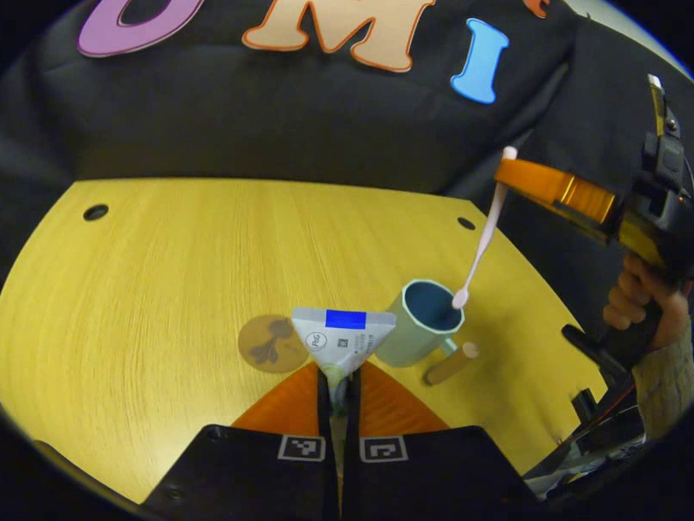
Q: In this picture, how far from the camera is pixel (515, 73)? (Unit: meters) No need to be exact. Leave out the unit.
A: 0.44
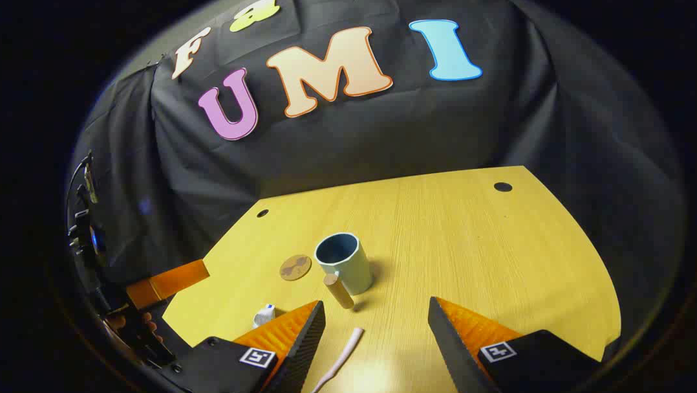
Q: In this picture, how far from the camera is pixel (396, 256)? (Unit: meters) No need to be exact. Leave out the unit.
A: 0.36
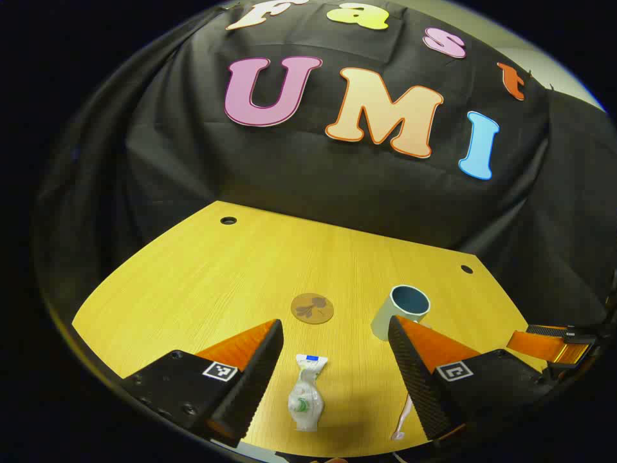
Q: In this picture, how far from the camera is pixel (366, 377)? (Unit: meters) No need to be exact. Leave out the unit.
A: 0.23
